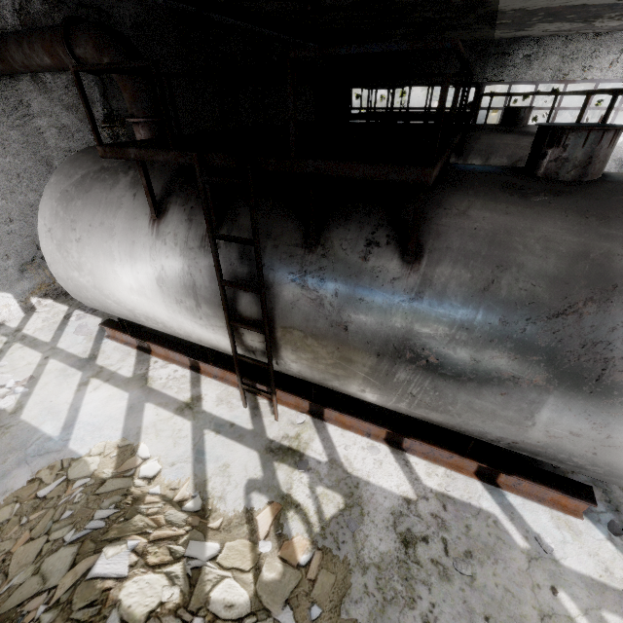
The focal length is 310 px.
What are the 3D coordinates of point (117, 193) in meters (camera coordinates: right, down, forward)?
(-2.98, -1.81, 4.77)

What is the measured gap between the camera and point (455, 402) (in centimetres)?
340

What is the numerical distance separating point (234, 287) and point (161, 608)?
3129 millimetres

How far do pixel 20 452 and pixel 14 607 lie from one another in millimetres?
2561

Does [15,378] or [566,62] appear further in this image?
[566,62]

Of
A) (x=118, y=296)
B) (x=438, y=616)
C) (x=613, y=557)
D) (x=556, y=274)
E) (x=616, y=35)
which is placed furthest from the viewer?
(x=616, y=35)

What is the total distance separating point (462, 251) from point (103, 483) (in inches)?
211

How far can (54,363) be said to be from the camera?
6375 millimetres

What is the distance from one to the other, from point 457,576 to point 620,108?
2311cm

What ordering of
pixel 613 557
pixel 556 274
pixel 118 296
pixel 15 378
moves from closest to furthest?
pixel 556 274 < pixel 613 557 < pixel 118 296 < pixel 15 378

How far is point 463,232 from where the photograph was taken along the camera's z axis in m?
3.09

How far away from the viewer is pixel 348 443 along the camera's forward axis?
15.9ft

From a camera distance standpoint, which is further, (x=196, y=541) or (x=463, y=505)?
(x=463, y=505)

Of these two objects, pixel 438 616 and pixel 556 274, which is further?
pixel 438 616

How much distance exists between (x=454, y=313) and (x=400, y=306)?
511 millimetres

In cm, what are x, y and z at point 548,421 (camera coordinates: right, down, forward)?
(231, 107, 303)

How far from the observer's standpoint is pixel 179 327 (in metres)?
5.05

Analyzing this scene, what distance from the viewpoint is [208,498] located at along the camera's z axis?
419cm

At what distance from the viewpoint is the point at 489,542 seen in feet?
12.3

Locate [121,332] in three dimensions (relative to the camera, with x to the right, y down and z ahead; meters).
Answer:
(-4.03, 0.44, 6.60)

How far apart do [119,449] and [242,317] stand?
294 centimetres

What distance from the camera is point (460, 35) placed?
15266 mm

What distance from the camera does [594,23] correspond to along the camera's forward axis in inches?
515
